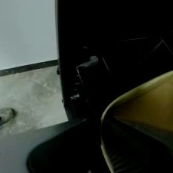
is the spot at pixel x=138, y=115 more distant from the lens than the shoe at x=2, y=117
no
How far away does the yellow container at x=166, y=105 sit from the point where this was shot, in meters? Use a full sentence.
From the lens, the yellow container at x=166, y=105 is about 0.154 m away.
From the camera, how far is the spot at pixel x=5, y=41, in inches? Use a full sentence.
The spot at pixel x=5, y=41 lies at roughly 21.7 in from the camera.
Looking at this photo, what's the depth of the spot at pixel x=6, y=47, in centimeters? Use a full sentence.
The spot at pixel x=6, y=47 has a depth from the camera of 58.7 cm.
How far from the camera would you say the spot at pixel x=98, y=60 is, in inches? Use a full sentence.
Measured from the camera, the spot at pixel x=98, y=60 is 11.4 in away.
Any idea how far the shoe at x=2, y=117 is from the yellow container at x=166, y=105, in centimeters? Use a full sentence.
The direct distance between the shoe at x=2, y=117 and the yellow container at x=166, y=105 works out to 88.8 cm.
